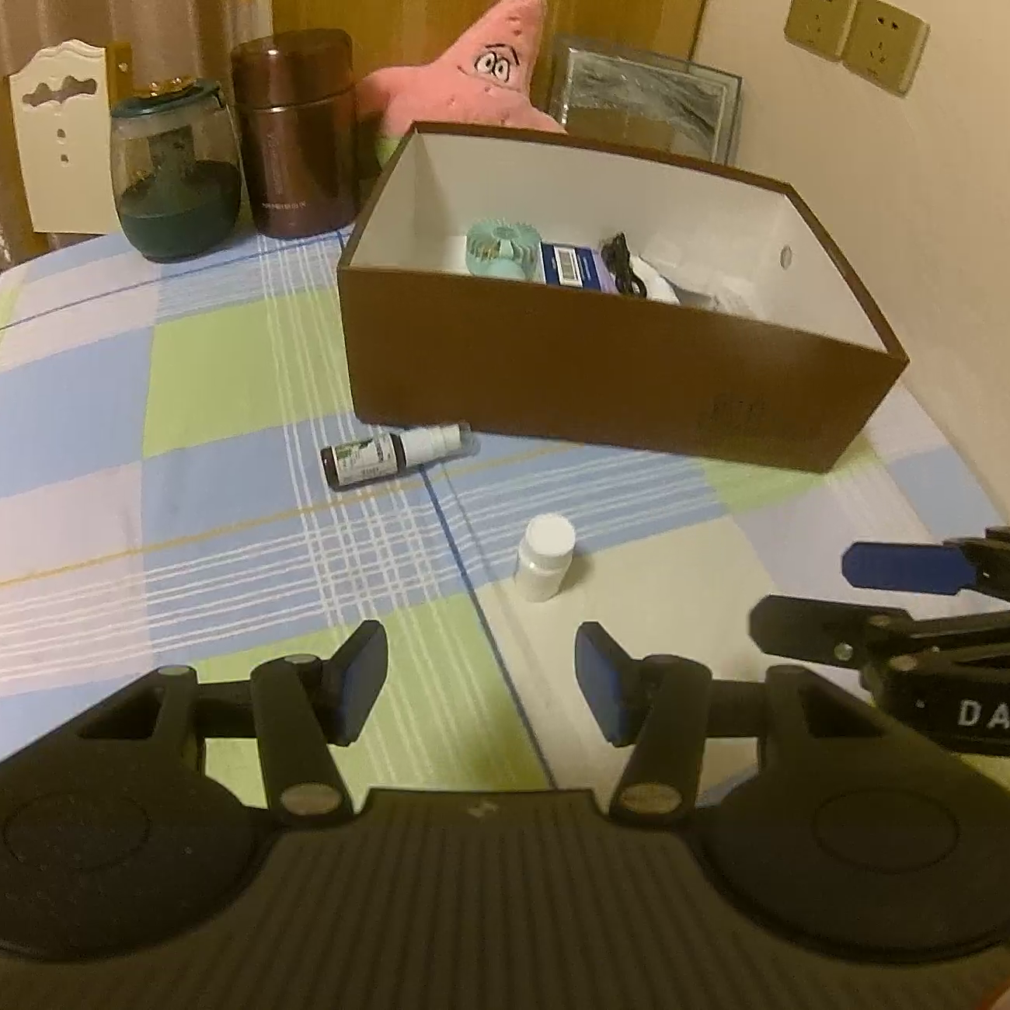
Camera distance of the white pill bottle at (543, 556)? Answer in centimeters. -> 27 centimeters.
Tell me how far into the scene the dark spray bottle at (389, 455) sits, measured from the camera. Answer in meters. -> 0.33 meters.
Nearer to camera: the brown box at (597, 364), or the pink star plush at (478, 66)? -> The brown box.
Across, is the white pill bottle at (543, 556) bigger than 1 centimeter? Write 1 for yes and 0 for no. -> 1
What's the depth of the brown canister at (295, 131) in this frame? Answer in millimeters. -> 408 millimeters.
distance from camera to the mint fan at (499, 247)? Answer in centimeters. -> 44 centimeters.
